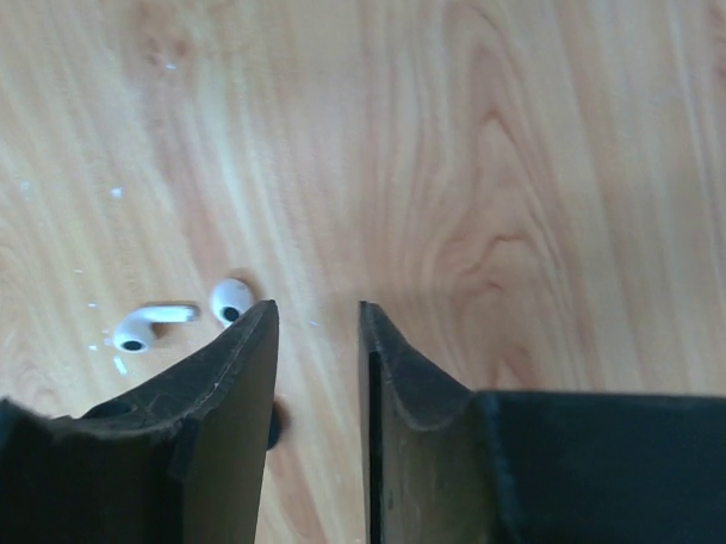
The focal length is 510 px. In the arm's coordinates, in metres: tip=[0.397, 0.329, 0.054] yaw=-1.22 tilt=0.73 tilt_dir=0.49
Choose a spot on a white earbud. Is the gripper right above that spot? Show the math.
White earbud: pixel (135, 332)
Where the gripper would land: (330, 287)
Gap right in the picture ≈ -0.077 m
Gap up in the picture ≈ -0.020 m
Picture right, in the arm's axes = (cos(yaw), sin(yaw)) = (cos(-1.22), sin(-1.22)) = (0.344, -0.939)
Picture up, in the arm's axes = (-sin(yaw), cos(yaw)) = (0.939, 0.344)
Move = gap right * picture right + gap up * picture up = -0.077 * (0.344, -0.939) + (-0.020) * (0.939, 0.344) = (-0.045, 0.065) m
New position = tip + move = (0.397, 0.329) + (-0.045, 0.065) = (0.352, 0.394) m
Length of the move = sqrt((-0.045)^2 + 0.065^2) = 0.079 m
Lined up (within 0.02 m)? 0.079 >= 0.02, so no
